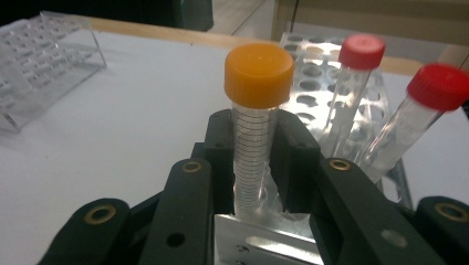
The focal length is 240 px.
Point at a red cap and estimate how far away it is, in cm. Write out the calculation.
Pixel: (362, 51)
Opposite edges: (342, 47), (382, 56)
Span in pixels = √((382 − 342)² + (56 − 47)²) = 41 px
Real span ≈ 2.0 cm
Depth = focal length × real span / span in pixels = 240 × 2.0 / 41 = 11.7 cm
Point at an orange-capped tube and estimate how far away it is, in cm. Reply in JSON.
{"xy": [259, 65], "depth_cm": 6.4}
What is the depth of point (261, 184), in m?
0.10
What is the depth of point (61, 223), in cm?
19.5
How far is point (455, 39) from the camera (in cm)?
121.1
